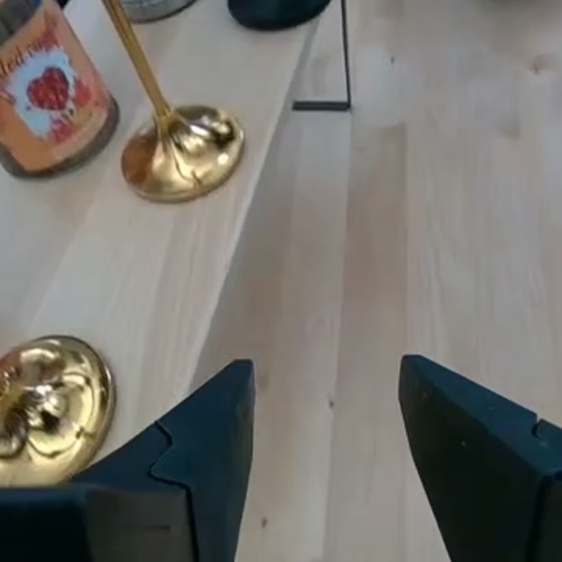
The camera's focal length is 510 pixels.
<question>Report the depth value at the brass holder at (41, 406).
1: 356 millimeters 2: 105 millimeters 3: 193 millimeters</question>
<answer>3</answer>
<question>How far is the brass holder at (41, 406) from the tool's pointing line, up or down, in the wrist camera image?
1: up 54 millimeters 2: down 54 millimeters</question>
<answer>2</answer>
